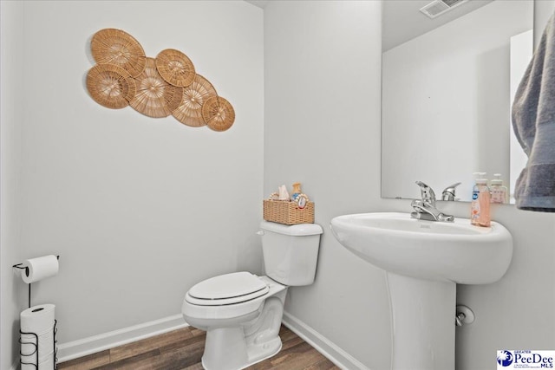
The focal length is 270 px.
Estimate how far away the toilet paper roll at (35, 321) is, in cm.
131.5
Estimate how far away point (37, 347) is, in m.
1.299
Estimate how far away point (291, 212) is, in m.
1.702
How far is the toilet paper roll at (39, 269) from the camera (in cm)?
134.0
